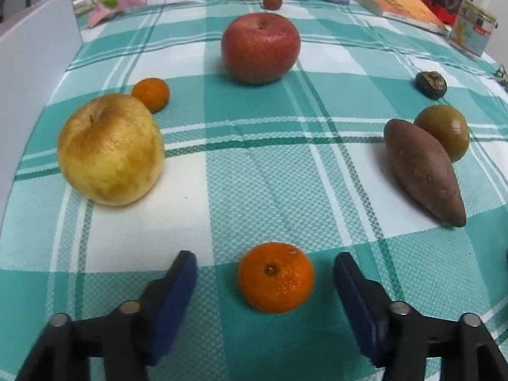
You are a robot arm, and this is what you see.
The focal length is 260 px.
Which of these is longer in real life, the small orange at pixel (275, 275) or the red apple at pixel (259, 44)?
red apple

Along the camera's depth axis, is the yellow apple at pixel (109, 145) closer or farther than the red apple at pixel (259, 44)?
closer

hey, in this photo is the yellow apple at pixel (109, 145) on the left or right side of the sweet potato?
left

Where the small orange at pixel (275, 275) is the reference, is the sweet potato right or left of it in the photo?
right

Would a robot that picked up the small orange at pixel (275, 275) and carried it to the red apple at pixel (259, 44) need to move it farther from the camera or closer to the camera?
farther

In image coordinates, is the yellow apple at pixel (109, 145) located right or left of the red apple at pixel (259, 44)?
left

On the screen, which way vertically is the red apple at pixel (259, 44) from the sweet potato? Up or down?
up

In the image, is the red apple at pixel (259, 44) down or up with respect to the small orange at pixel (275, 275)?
up

